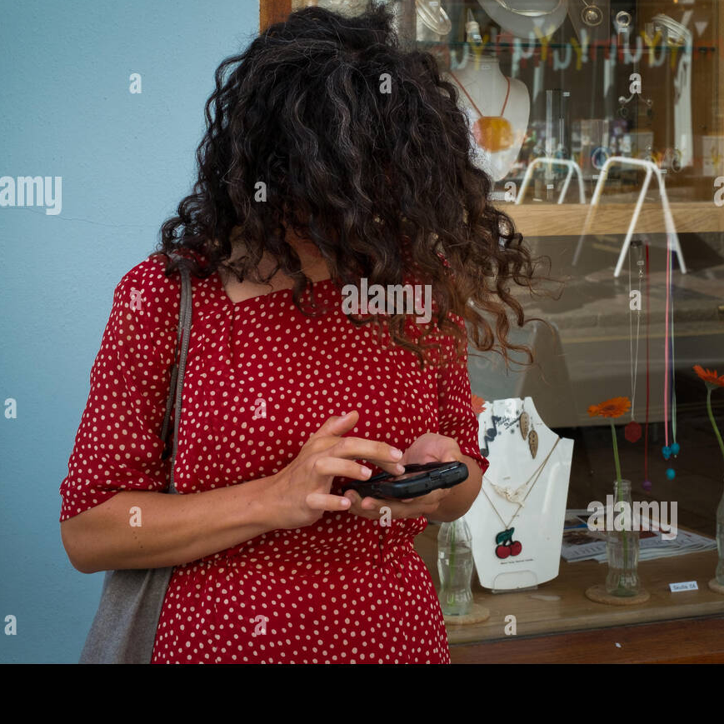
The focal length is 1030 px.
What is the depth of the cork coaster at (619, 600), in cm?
250.2
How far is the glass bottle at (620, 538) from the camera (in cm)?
257.6
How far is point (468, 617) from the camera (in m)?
2.393
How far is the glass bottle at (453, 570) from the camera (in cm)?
242.8
